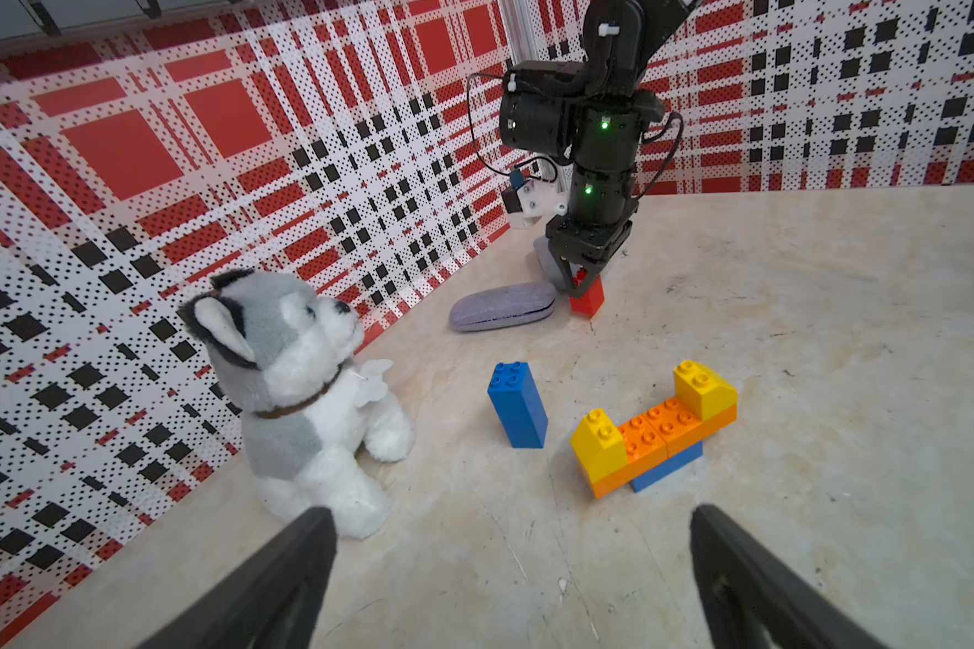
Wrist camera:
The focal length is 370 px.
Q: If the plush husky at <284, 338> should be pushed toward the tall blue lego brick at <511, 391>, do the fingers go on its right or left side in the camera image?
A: Left.
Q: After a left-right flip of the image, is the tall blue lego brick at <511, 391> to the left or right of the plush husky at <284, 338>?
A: Left.
